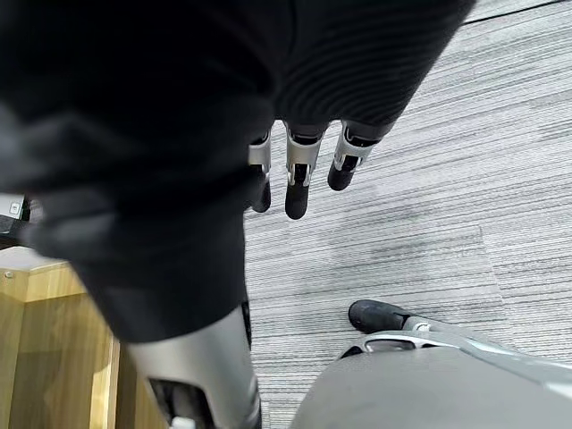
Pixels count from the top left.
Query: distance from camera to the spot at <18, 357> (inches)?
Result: about 15.5 inches
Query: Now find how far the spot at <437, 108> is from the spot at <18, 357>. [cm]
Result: about 85.8 centimeters
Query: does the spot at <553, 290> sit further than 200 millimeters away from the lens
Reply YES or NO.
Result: YES
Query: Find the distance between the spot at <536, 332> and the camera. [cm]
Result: about 41.7 centimeters
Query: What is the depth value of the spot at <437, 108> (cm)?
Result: about 55.6 centimeters
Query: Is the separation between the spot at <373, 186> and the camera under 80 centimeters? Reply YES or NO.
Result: YES
